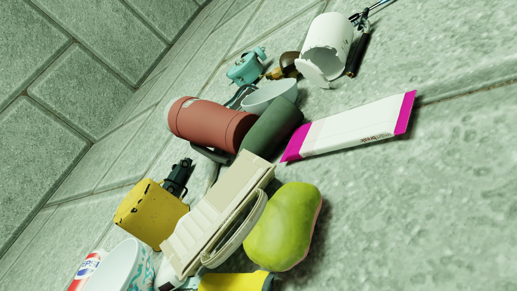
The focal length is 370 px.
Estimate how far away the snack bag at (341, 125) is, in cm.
48.0
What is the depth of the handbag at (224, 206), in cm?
43.3
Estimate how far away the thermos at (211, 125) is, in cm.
67.6
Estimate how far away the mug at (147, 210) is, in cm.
66.6
